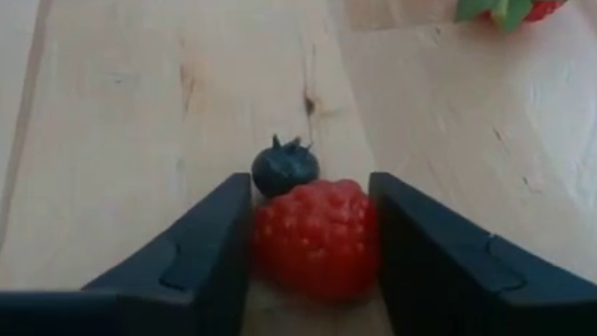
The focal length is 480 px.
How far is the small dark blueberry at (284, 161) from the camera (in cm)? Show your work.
Real span ≈ 1.4 cm
Edges: (250, 176), (310, 151)
Apparent span = √((310 − 250)² + (176 − 151)²) = 65 px
Depth = focal length × real span / apparent span = 480 × 1.4 / 65 = 10.3 cm
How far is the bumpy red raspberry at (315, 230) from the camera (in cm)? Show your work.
Real span ≈ 2.2 cm
Edges: (313, 182), (319, 300)
Apparent span = √((319 − 313)² + (300 − 182)²) = 118 px
Depth = focal length × real span / apparent span = 480 × 2.2 / 118 = 8.9 cm
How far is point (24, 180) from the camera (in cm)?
10.8
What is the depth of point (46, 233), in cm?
10.1
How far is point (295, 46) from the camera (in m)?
0.131
